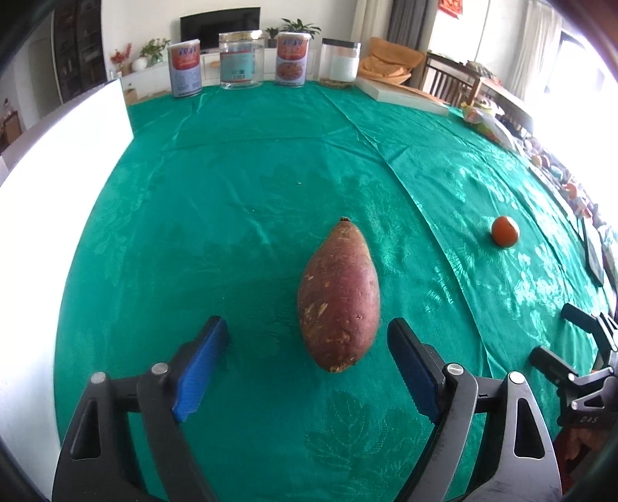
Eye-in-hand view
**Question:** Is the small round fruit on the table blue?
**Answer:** No, it's orange

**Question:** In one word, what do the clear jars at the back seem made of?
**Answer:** Plastic

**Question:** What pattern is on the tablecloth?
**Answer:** Faint leaves

**Question:** please estimate depth for the spot at pixel column 117, row 248
(Unit: inches) Tell me briefly.
**Answer:** Roughly 5.6 in.

